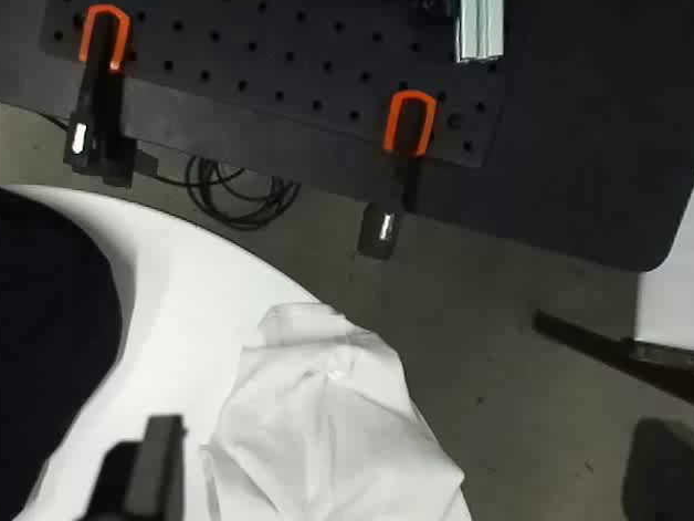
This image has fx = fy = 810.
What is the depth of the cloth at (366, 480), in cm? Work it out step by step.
True span: about 20.0 cm
Opposite edges: (221, 413), (445, 517)
Span in the image = sqrt((445 - 221)^2 + (517 - 413)^2) = 247 px
Depth = focal length * true span / span in the image = 810 * 20.0 / 247 = 65.6 cm
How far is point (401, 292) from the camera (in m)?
1.414
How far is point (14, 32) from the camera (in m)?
0.553
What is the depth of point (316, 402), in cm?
66.5
